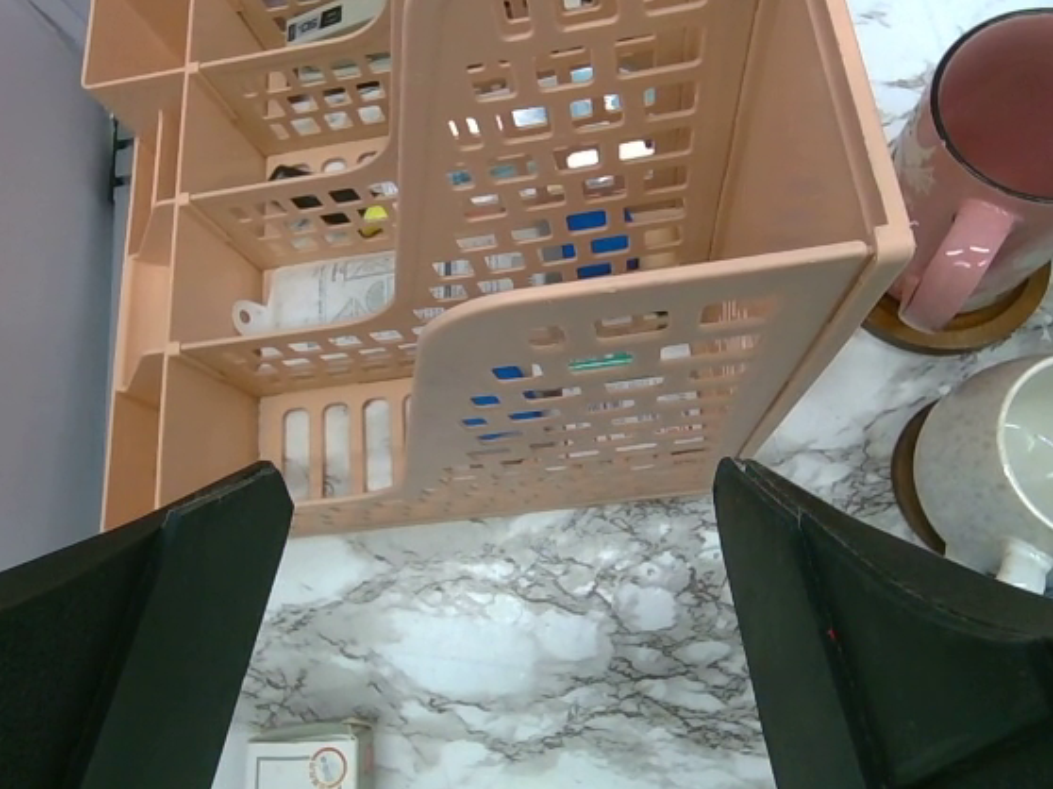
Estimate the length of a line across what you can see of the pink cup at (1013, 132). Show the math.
True size ≈ 11.7 cm
Endpoints: (1010, 289), (1017, 12)
Apparent size = √((1017 − 1010)² + (289 − 12)²) = 277 px
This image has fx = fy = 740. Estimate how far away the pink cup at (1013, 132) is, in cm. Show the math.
Distance = focal length × true size / apparent size = 740 × 11.7 / 277 = 31.3 cm
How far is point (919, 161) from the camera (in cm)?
30.0
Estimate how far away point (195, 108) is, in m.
0.392
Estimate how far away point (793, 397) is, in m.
0.203
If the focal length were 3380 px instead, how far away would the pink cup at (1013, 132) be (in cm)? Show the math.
Distance = focal length × true size / apparent size = 3380 × 11.7 / 277 = 142.8 cm
